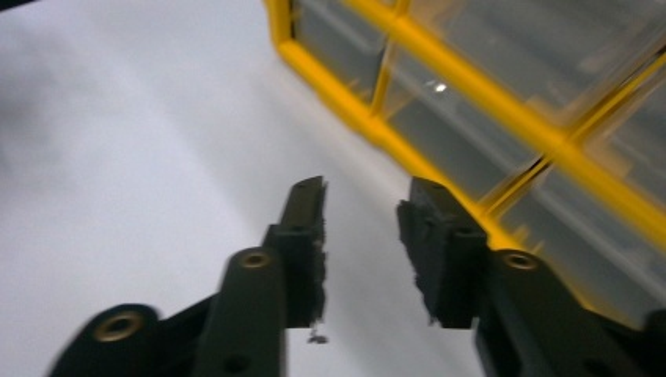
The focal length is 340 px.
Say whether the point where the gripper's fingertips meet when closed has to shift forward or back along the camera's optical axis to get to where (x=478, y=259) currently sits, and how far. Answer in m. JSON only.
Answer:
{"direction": "back", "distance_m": 0.034}

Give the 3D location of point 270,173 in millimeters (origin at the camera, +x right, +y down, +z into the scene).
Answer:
(-52, -12, 292)

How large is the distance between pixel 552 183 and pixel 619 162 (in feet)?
0.105

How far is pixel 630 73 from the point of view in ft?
0.450

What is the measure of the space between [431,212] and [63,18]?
17.94 inches

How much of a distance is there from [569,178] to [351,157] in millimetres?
168

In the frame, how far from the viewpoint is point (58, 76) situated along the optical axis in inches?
12.82

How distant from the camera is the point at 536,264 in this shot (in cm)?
7.1

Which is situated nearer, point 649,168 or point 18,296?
point 649,168

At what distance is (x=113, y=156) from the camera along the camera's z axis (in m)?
0.290

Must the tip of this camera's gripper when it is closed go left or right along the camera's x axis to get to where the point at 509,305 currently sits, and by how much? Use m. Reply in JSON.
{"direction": "right", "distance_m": 0.023}

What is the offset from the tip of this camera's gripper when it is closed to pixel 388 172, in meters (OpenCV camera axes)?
(0.041, -0.021, 0.189)

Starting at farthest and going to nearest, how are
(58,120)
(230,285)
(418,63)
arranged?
(58,120), (418,63), (230,285)

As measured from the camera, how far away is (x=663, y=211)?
0.156m

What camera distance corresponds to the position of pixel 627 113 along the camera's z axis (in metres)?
0.147

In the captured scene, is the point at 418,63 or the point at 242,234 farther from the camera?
the point at 242,234

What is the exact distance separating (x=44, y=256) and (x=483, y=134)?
0.313 meters

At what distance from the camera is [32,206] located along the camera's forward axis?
26.4cm

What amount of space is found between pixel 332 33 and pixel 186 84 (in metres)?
0.157

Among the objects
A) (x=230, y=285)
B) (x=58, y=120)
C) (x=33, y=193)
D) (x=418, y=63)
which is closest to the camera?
(x=230, y=285)

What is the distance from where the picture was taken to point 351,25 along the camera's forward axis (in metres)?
0.237

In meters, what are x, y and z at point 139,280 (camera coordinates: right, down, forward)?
(-0.139, 0.067, 0.245)

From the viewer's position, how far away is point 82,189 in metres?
0.274

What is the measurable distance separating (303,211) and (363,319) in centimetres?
17.9

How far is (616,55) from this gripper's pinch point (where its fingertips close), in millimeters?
125

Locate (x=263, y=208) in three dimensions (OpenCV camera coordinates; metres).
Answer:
(-0.056, 0.016, 0.278)

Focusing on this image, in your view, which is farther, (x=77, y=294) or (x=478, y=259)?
(x=77, y=294)
